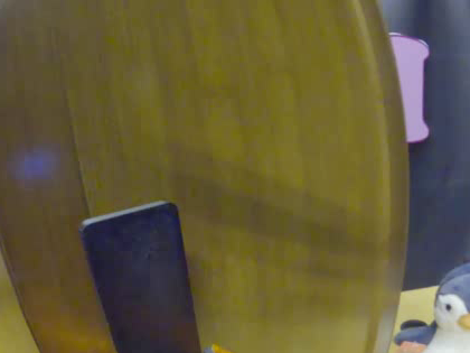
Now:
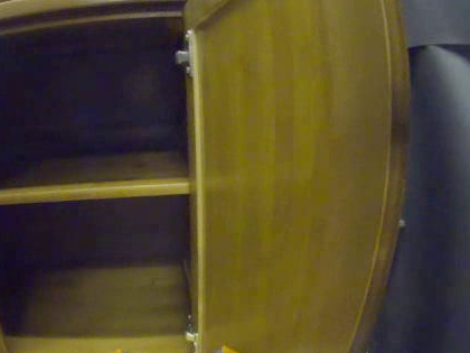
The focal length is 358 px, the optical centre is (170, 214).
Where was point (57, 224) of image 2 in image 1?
hidden
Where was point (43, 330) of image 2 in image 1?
out of view
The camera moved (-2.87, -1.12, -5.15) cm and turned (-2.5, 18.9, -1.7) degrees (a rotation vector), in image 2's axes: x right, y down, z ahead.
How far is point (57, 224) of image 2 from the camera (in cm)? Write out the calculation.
Match in image 1: hidden, so can't triangulate
Depth by eye ~ 73.5 cm
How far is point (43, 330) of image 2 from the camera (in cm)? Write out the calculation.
Match in image 1: out of view, so can't triangulate
Depth by eye ~ 54.4 cm
